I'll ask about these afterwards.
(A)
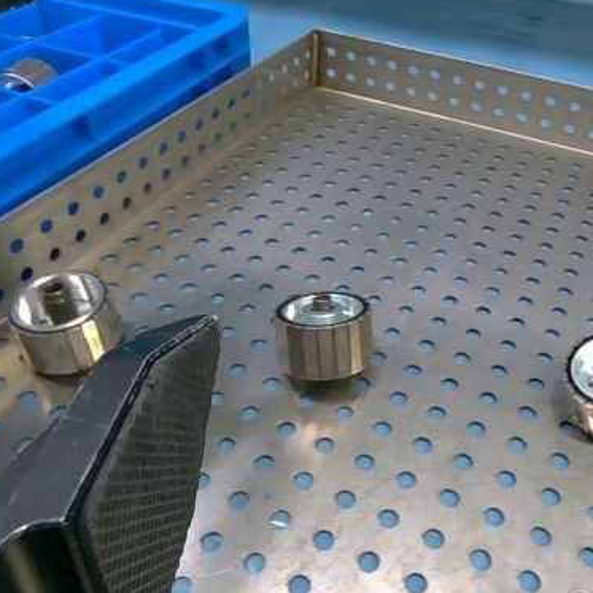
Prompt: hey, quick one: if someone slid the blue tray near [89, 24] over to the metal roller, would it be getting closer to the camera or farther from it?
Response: Closer

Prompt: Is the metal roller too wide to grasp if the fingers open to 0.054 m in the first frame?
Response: No

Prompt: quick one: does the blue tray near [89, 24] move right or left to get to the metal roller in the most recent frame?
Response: Right

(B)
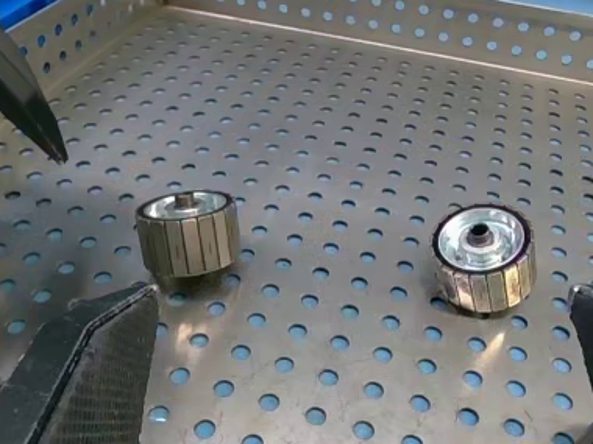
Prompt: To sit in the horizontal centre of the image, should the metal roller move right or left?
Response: Right

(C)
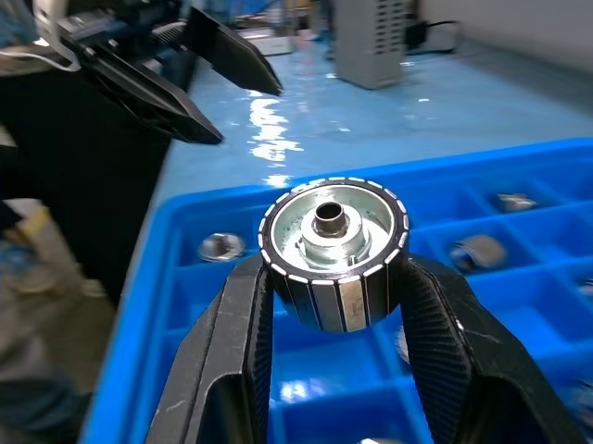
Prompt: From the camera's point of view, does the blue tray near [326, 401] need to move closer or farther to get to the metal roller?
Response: Closer

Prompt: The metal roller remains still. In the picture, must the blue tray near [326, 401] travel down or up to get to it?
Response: Up

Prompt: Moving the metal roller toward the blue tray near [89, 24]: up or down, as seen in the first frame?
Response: Up

